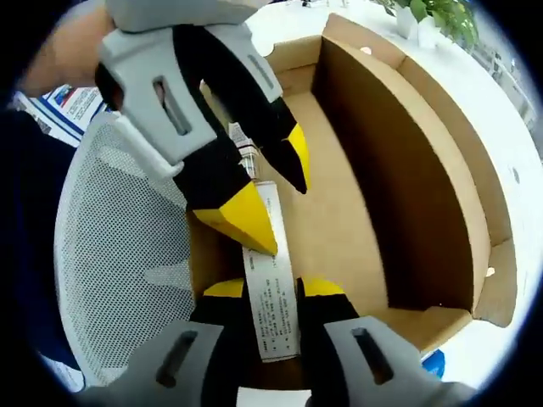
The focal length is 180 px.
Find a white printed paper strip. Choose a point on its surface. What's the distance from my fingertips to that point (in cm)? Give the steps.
Where the fingertips would meet: pixel (286, 273), depth ~ 12.8 cm
White printed paper strip: pixel (271, 297), depth ~ 9.3 cm
Forward = object depth - fingertip depth = 9.3 - 12.8 = -3.5 cm
Right of the fingertips ~ -1.1 cm
Down from the fingertips ~ 0.1 cm
Distance = sqrt(forward**2 + right**2 + down**2) = sqrt((-3.5)**2 + (-1.1)**2 + 0.1**2) = 3.7 cm
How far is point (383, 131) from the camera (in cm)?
11.9
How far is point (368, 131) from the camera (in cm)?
14.3
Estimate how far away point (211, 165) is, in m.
0.063
